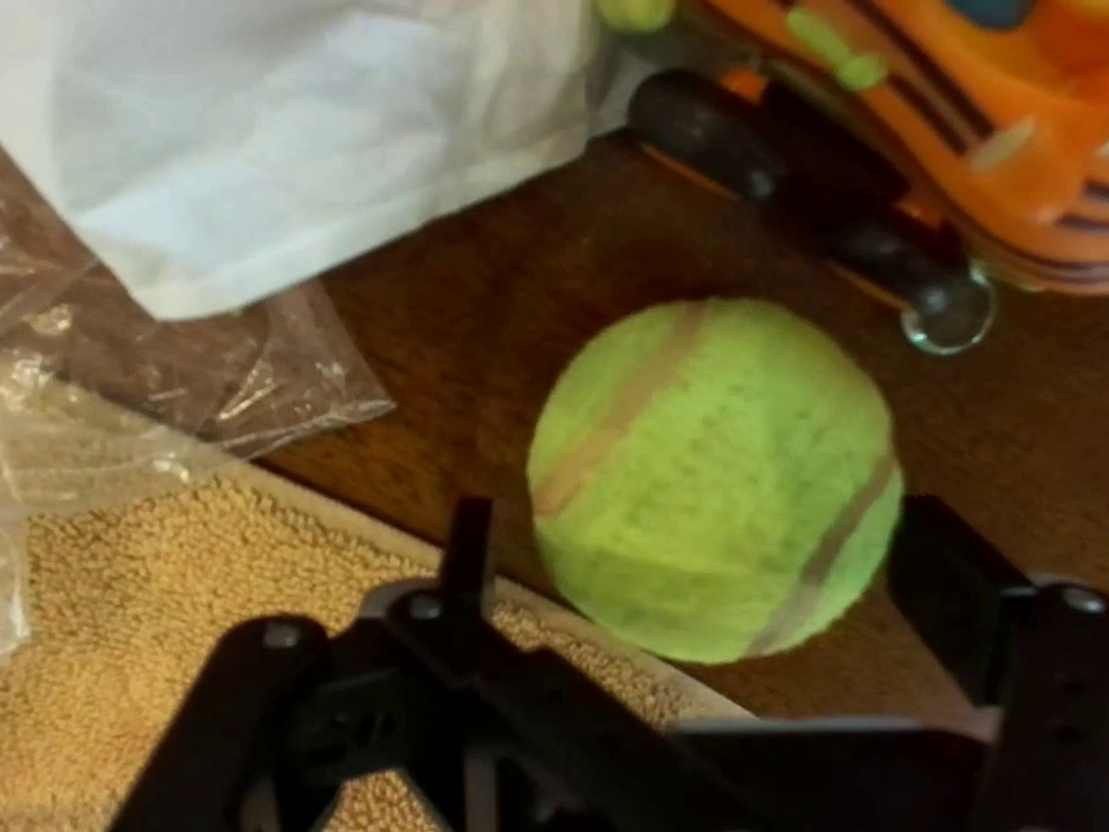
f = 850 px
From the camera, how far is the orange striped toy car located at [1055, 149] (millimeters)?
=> Around 109 mm.
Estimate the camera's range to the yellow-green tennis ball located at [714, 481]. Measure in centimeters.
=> I'd say 13.7 cm.
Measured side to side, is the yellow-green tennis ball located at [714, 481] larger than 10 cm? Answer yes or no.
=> no
